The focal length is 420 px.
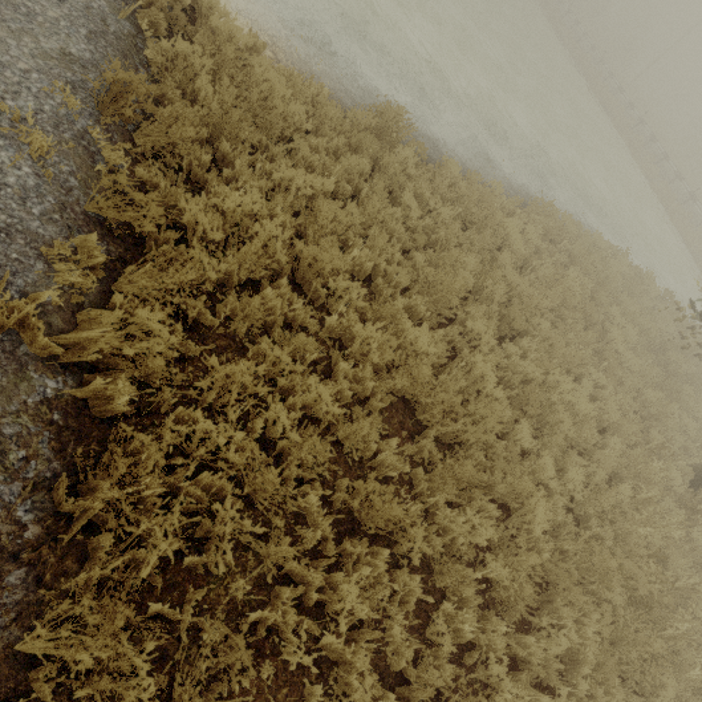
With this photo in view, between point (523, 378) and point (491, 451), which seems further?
point (523, 378)

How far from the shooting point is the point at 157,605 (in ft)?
9.74

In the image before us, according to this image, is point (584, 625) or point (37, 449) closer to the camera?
point (37, 449)

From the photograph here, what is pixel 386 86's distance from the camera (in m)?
10.3

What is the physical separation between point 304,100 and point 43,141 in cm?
450

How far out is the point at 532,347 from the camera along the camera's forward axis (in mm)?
7398

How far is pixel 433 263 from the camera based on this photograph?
704cm

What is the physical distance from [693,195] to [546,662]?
32943mm

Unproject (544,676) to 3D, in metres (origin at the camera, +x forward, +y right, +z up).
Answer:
(4.53, 2.18, -3.65)

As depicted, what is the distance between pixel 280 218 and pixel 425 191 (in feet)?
12.6

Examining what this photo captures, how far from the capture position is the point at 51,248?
335 centimetres

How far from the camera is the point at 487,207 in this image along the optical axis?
8.42 m

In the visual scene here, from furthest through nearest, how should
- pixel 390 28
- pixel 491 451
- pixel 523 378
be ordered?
pixel 390 28 > pixel 523 378 > pixel 491 451

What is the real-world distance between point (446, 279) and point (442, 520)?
342cm

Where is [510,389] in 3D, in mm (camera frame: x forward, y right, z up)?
(6866, 2645, -644)

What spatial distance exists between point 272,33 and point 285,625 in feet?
31.7

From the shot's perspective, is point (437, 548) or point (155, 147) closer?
point (437, 548)

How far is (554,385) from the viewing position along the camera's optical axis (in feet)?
22.9

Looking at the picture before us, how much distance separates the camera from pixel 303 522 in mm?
4036

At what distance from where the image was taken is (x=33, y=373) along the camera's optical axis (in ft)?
10.2

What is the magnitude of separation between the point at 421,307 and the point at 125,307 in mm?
3796

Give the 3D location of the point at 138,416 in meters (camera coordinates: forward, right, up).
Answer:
(3.71, -1.80, -0.56)

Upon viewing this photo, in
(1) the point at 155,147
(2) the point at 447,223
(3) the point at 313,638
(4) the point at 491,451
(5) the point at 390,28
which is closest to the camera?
(3) the point at 313,638
